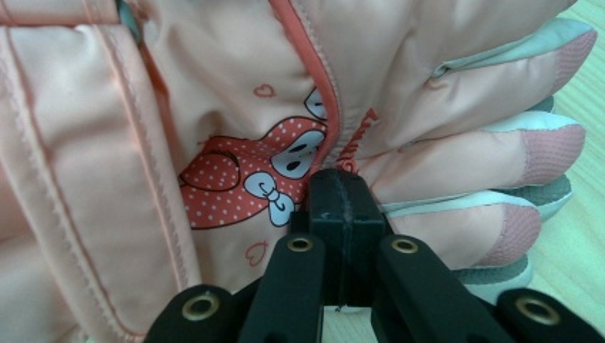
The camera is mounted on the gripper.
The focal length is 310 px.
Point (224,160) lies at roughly 8.3 centimetres from the camera.
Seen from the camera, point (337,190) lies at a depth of 8.7 centimetres.
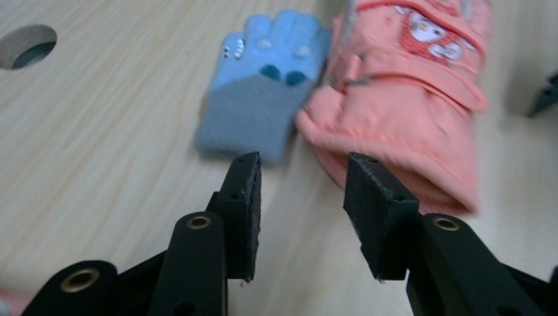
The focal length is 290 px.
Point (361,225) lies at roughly 8.8 centimetres from the camera.
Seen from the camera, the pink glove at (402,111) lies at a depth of 12.8 centimetres.
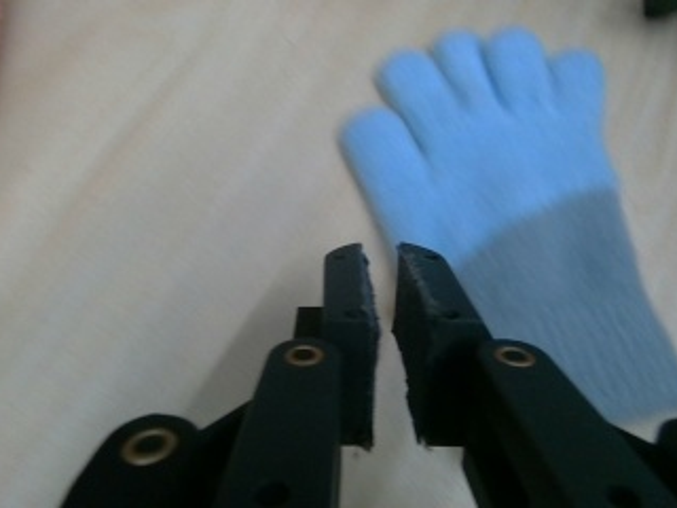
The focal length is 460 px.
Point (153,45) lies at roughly 15.2 centimetres from the camera.
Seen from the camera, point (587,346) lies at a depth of 12.9 centimetres.
